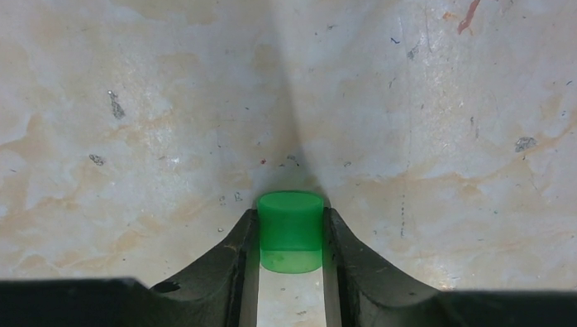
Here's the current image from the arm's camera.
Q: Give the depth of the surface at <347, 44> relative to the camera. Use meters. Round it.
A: 0.12 meters
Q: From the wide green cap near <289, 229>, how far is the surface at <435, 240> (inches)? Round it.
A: 3 inches
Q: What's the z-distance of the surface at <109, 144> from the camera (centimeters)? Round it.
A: 14 centimeters
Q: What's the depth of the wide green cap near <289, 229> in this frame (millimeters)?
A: 135 millimeters
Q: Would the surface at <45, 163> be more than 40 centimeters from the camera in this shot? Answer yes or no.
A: no
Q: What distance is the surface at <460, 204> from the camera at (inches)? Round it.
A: 6 inches
